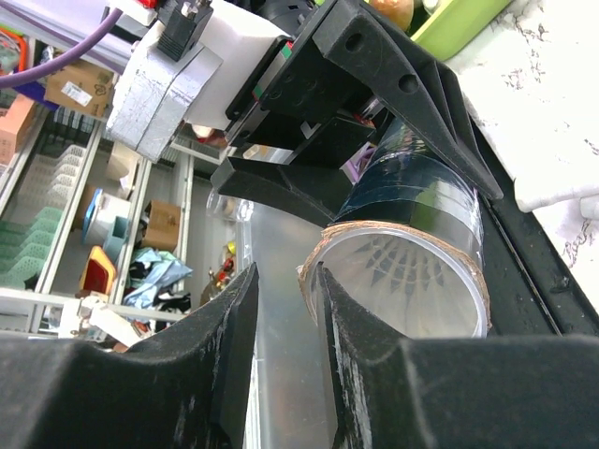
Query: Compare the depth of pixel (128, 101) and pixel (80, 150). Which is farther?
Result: Looks like pixel (80, 150).
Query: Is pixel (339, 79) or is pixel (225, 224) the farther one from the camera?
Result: It's pixel (225, 224).
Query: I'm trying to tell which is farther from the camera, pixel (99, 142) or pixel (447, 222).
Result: That would be pixel (99, 142).
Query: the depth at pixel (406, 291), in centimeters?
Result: It's roughly 16.2 cm from the lens.
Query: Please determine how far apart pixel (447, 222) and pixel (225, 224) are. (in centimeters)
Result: Around 276.6 cm, point to point.
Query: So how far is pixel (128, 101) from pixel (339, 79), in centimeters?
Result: roughly 9.7 cm
